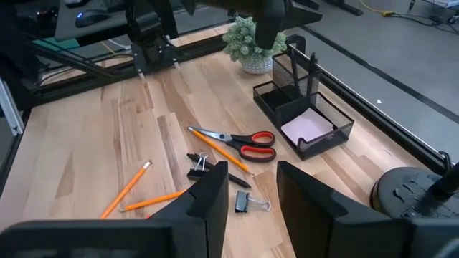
| Fingers up or down in cam image for the binder clip at [244, 201] | down |
| left-right and up-down from the gripper axis to the dark pen | 0.9 cm left / 16.6 cm down |
| claw tip to the organizer at [289, 95] distance | 41.4 cm |
